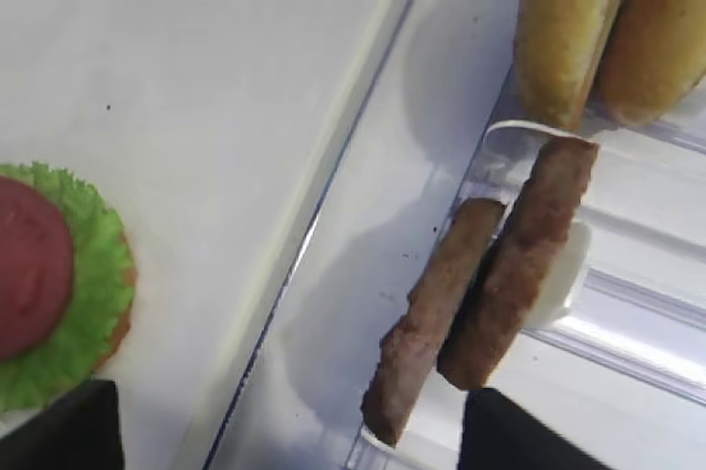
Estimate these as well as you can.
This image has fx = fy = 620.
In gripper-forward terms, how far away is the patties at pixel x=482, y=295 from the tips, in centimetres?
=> approx. 5.9 centimetres
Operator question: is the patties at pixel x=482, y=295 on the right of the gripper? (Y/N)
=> Y
